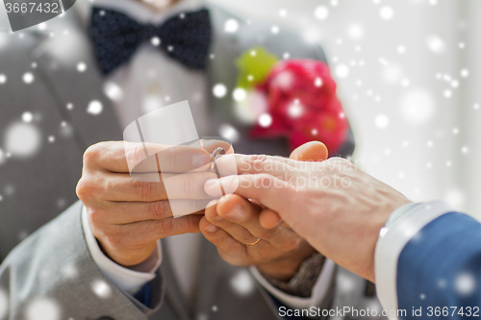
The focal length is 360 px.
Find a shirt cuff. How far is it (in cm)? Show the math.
Pixel: (397, 243)
Endpoints: (378, 298), (419, 204)
Apparent span = √((419 − 378)² + (298 − 204)²) = 103 px
True span ≈ 7.5 cm
Distance = focal length × true span ÷ apparent span = 360 × 7.5 ÷ 103 = 26.2 cm
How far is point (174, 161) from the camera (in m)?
0.306
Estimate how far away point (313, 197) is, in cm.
28.9
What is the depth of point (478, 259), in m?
0.240
